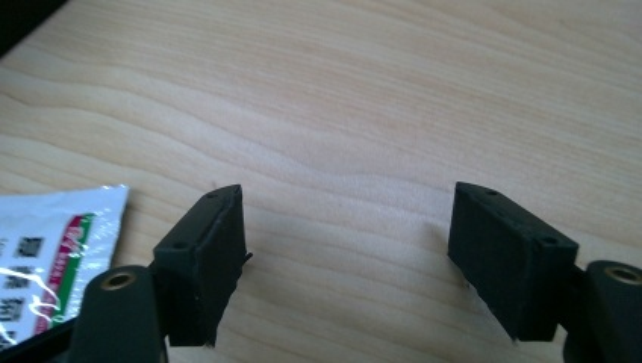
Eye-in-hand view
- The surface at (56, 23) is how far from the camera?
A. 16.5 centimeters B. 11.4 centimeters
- A.
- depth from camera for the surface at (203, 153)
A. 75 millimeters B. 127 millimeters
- B.
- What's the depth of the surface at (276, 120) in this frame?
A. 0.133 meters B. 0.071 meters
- A.
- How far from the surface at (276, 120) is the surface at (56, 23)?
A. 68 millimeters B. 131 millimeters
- B.
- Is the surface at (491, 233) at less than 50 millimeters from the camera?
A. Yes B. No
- B.
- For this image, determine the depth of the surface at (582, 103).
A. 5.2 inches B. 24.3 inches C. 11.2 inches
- A.
